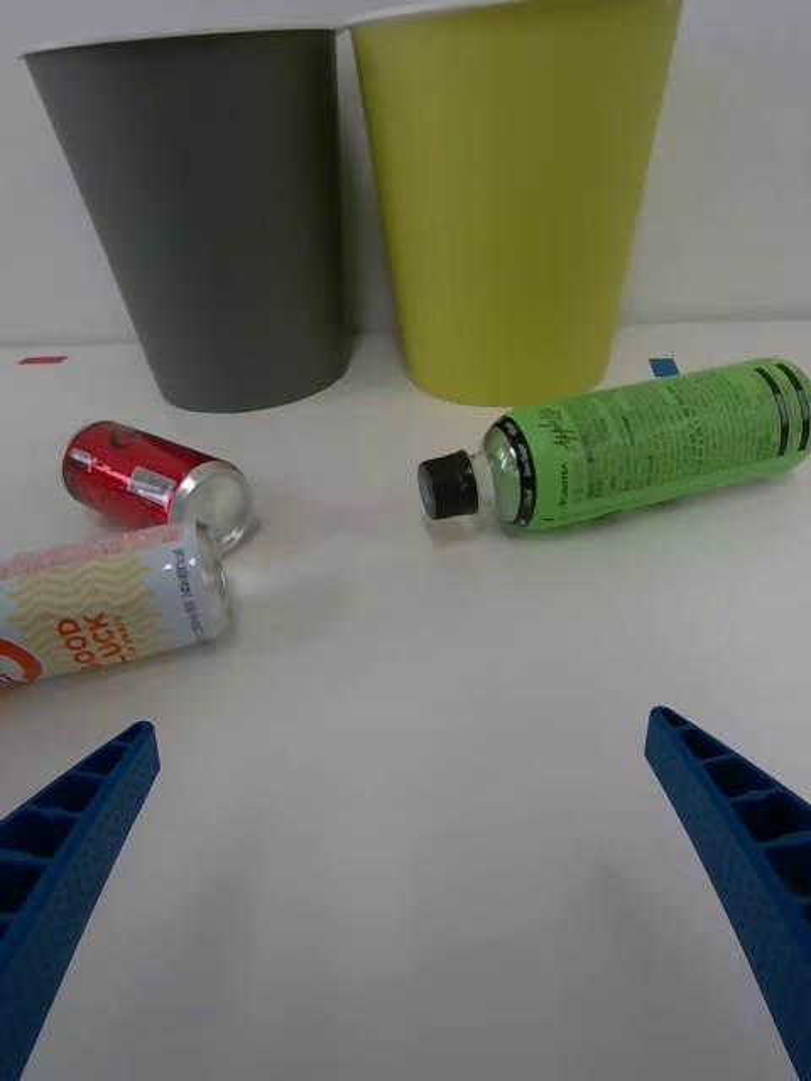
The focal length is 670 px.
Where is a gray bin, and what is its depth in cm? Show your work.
Pixel: (215, 196)
Edge pixels: (178, 37), (201, 410)
Apparent span = sqrt((201 - 178)**2 + (410 - 37)**2) = 374 px
Real span ~ 22.8 cm
Distance = focal length * real span / apparent span = 670 * 22.8 / 374 = 40.8 cm
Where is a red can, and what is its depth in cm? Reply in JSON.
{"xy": [136, 478], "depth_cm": 33.4}
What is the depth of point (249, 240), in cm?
42.1
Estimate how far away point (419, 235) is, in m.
0.418
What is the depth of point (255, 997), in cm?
18.2
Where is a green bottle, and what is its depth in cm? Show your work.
Pixel: (658, 441)
Edge pixels: (606, 391), (630, 509)
Apparent span = sqrt((630 - 606)**2 + (509 - 391)**2) = 120 px
Real span ~ 5.9 cm
Distance = focal length * real span / apparent span = 670 * 5.9 / 120 = 32.9 cm
